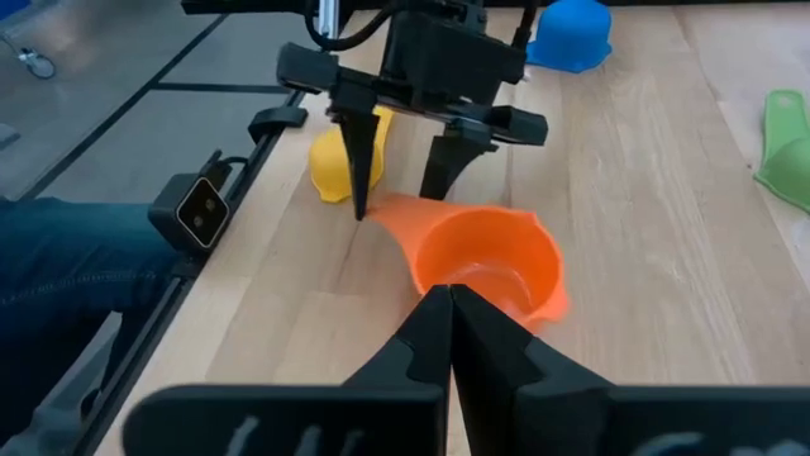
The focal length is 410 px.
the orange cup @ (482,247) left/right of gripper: Right.
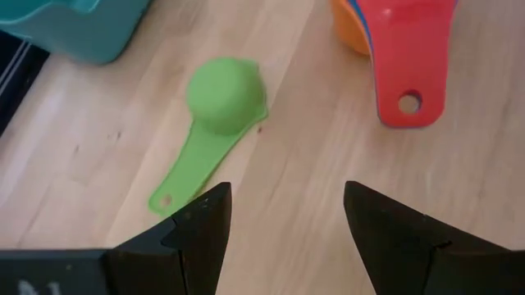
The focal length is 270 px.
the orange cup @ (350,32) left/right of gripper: Right.
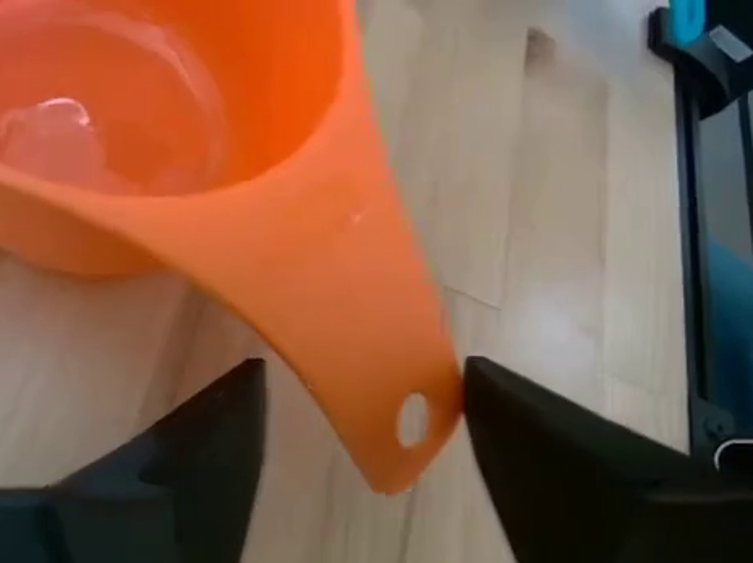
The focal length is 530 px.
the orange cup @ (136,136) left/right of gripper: Left.
